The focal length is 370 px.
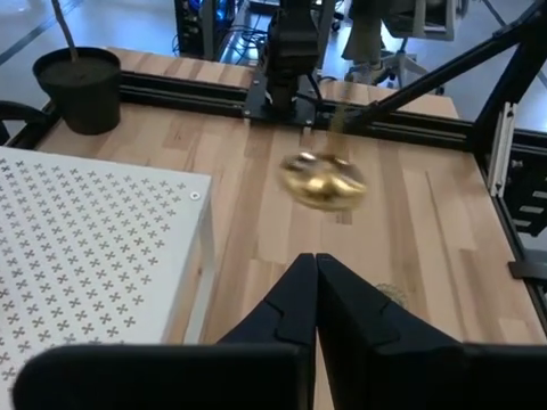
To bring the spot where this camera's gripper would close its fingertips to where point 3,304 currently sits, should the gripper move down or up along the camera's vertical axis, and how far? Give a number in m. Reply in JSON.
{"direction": "down", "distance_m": 0.049}

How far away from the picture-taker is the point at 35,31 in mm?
2935

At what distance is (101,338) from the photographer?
0.796 ft

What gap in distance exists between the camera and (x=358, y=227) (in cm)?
54.6

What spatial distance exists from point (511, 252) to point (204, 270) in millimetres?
449

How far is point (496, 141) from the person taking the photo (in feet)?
2.11

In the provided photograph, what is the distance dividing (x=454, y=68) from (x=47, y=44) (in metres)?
3.12

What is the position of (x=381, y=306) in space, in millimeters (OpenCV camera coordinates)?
(21, 20, 71)

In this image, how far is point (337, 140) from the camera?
69.0cm

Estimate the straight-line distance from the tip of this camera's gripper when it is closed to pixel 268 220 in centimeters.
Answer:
43.2

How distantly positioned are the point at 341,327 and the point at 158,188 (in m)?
0.29

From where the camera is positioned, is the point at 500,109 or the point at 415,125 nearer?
the point at 500,109

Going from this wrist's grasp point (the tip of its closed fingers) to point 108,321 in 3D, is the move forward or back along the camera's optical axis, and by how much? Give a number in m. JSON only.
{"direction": "forward", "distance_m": 0.143}

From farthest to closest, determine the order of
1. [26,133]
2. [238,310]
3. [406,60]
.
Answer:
[406,60] > [26,133] > [238,310]

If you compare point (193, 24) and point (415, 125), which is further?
point (193, 24)

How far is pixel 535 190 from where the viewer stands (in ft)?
2.43

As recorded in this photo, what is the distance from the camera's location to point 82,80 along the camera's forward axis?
22.36 inches

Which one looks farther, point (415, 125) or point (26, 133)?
point (415, 125)

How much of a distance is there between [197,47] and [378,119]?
2.21m

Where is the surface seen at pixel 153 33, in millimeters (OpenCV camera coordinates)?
(-975, -1394, 3024)

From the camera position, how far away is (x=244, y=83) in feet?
2.60

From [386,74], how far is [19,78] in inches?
96.99

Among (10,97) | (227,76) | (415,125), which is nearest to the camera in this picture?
(415,125)

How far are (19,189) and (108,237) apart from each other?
0.10 metres

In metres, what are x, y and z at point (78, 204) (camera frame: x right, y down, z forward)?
(-0.166, 0.000, 0.316)

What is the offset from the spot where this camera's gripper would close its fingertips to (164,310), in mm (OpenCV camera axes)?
(-89, 53, 149)

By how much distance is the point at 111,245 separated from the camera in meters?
0.29
